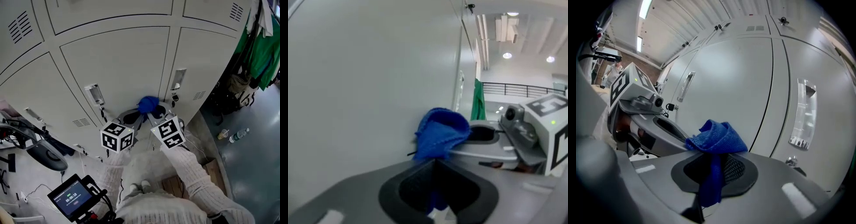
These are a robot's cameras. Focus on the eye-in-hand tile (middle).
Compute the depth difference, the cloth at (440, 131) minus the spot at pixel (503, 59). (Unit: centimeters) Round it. -414 cm
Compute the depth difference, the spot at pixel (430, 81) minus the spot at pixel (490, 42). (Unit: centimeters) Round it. -338 cm
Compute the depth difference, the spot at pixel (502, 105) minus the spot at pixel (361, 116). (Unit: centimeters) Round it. 463 cm
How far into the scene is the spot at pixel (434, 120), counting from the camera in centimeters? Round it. 12 cm
